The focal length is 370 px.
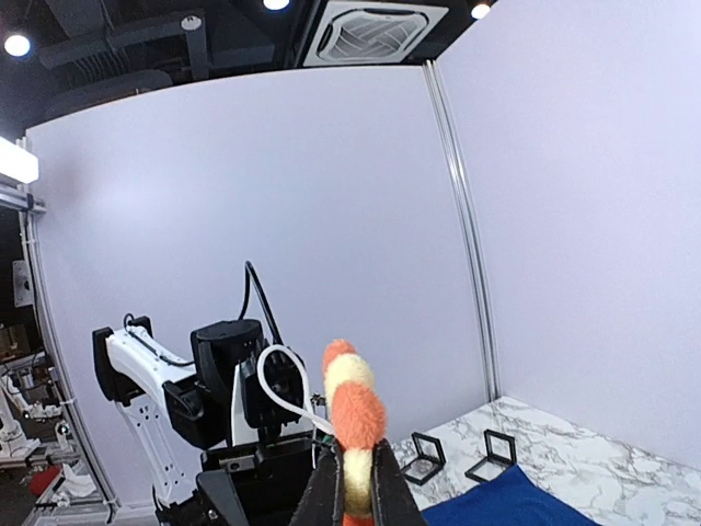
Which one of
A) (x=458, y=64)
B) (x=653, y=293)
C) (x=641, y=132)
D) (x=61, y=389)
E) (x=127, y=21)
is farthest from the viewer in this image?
(x=127, y=21)

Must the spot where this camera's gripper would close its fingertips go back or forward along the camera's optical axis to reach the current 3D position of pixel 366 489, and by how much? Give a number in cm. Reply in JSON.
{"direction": "back", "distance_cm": 2.0}

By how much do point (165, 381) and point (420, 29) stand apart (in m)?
3.05

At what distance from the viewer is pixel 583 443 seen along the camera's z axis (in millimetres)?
591

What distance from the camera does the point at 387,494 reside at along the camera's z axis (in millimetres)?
65

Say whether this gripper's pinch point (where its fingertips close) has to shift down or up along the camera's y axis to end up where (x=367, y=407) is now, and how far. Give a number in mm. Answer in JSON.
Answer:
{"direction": "up", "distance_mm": 19}

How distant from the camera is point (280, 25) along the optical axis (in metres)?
2.73

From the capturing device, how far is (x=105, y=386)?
1.471 ft

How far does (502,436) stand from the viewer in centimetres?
61.7

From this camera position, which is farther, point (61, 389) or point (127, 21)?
point (127, 21)

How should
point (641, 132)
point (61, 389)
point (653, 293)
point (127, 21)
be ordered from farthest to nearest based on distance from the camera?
point (127, 21), point (61, 389), point (653, 293), point (641, 132)

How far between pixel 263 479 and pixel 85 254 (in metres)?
0.70

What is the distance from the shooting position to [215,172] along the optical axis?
74.8 centimetres

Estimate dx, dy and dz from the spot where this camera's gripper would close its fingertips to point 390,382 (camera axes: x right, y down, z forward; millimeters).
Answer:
(92, 235, 761)

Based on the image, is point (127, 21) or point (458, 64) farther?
point (127, 21)

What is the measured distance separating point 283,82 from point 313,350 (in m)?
0.61

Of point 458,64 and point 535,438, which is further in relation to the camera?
point 458,64

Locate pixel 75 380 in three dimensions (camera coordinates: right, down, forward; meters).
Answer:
(-0.610, 0.262, 0.641)

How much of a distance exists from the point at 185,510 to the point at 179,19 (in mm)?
2953

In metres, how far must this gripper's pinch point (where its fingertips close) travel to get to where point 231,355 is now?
0.20

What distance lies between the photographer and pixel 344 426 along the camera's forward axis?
3.23 inches

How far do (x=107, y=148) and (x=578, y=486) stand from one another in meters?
1.14

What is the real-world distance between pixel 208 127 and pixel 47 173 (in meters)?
0.40

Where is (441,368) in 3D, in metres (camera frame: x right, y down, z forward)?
(0.228, 0.269, 0.899)

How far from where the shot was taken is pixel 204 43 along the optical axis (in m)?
2.44

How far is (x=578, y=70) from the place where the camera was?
50.7 centimetres

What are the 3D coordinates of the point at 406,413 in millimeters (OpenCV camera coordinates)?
(137, 374, 866)
